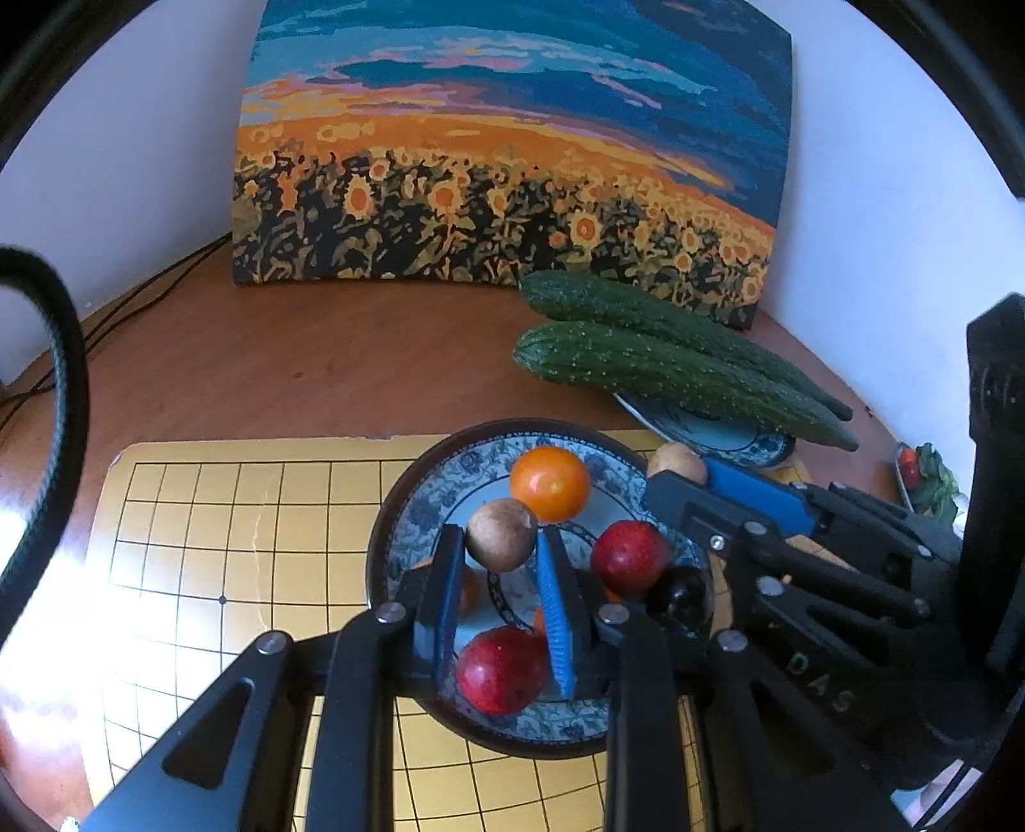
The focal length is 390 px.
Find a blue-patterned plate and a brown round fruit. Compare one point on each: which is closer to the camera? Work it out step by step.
Blue-patterned plate: at (401, 512), depth: about 15.1 cm
Brown round fruit: at (501, 535), depth: about 11.4 cm
Compare the depths: 11.4 < 15.1
Answer: brown round fruit
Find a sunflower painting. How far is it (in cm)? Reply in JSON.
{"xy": [507, 160], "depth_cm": 23.4}
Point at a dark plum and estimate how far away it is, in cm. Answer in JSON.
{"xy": [681, 592], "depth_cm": 13.3}
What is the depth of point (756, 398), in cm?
19.0
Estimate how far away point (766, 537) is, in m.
0.09
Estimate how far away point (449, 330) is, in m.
0.25
